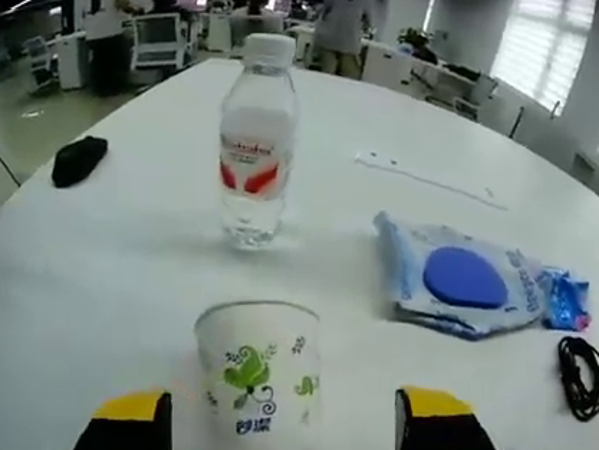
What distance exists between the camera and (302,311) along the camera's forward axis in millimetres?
162

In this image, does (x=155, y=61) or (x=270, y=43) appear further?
(x=155, y=61)

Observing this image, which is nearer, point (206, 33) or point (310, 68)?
point (310, 68)

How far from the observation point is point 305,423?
0.404 ft

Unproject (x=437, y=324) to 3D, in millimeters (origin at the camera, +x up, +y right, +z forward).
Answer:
(-83, 121, 235)

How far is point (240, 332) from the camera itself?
5.68 inches

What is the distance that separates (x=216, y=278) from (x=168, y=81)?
2.062 ft

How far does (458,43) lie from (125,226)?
20.063 feet

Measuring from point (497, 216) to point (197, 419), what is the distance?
1.609 feet

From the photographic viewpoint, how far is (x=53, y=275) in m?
0.205

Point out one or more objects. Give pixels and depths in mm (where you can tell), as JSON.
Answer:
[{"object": "round white table", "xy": [72, 305], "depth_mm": 190}, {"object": "white paper cup", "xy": [259, 378], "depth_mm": 129}, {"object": "black coiled cable", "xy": [583, 375]}, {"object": "blue plastic packet", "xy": [471, 285], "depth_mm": 271}, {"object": "clear water bottle", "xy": [253, 145]}, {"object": "thin pale strip", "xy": [434, 180], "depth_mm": 450}]

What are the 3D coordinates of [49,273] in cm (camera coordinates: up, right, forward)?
(-3.7, -22.7, 20.5)

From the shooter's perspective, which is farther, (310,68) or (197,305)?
(310,68)

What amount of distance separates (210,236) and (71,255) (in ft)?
0.462

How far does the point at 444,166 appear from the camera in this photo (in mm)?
509

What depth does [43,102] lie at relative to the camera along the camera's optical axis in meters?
2.544

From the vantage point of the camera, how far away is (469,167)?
1.775 feet

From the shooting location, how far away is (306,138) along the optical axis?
468mm
